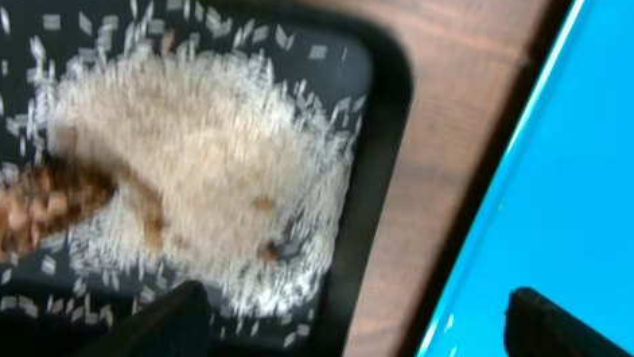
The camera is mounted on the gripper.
**Moving forward 7.3 cm along where it's aimed, does the hand stay short of the black tray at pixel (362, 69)?**
Yep.

**What lateral offset do the fingertips have to make up to be aligned with the black tray?**
Right: 0.2 cm.

